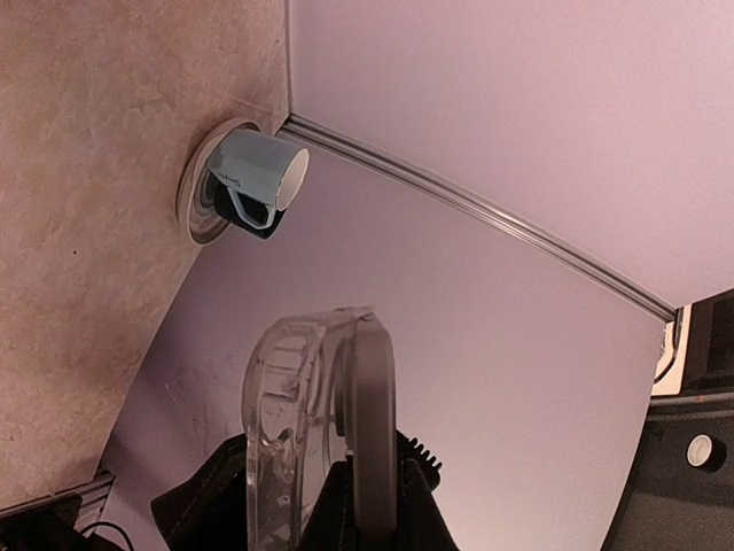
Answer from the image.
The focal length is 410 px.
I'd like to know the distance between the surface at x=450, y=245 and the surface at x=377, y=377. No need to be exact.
About 0.69 metres

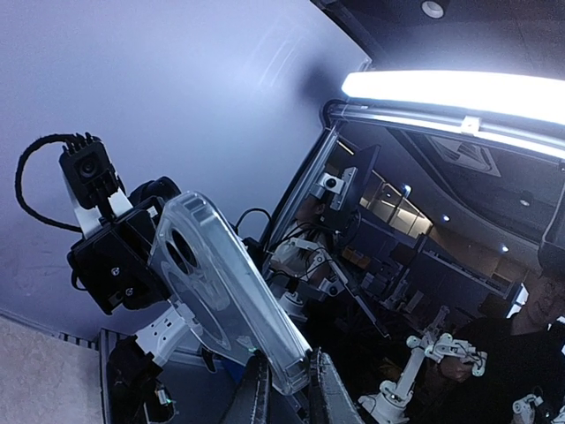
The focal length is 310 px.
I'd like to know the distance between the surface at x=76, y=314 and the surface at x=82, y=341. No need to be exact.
About 0.07 metres

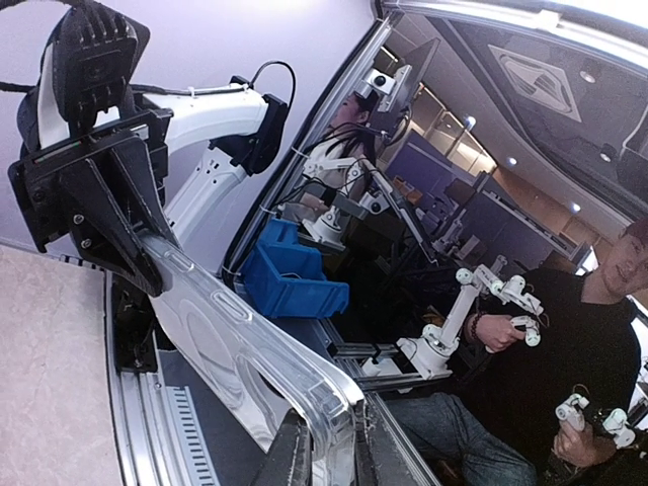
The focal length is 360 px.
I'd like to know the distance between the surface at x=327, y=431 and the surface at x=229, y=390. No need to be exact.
About 0.05 metres

